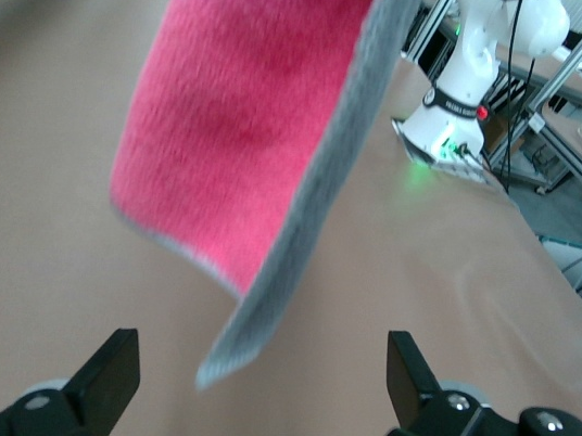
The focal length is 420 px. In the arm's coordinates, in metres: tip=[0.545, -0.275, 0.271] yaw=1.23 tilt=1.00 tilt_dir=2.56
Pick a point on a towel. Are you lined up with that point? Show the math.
Towel: at (267, 73)
Where the gripper would land if it went straight down: (251, 360)
Gap right in the image ~ -0.022 m, ignoring height (the point only appears right of the landing spot because of the viewpoint)
Gap up in the image ~ 0.094 m
Image right, in the arm's axes = (cos(yaw), sin(yaw)) = (cos(1.23), sin(1.23)) = (0.334, 0.942)
Image up, in the arm's axes = (-sin(yaw), cos(yaw)) = (-0.942, 0.334)
Move = gap right * image right + gap up * image up = -0.022 * (0.334, 0.942) + 0.094 * (-0.942, 0.334) = (-0.096, 0.011) m
New position = tip + move = (0.545, -0.275) + (-0.096, 0.011) = (0.449, -0.264) m
Length of the move = sqrt((-0.096)**2 + 0.011**2) = 0.097 m
Lined up (within 0.02 m)? 0.097 >= 0.02, so no
